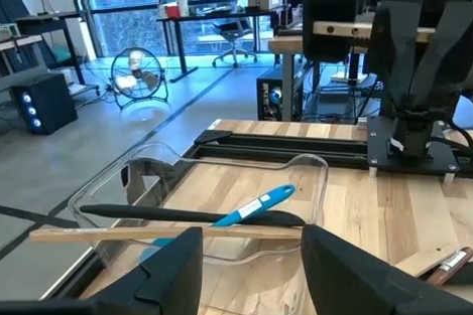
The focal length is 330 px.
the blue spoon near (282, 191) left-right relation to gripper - Right
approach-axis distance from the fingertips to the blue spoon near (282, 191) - 25 cm
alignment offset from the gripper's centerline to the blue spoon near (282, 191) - 5 cm to the right, then 8 cm down
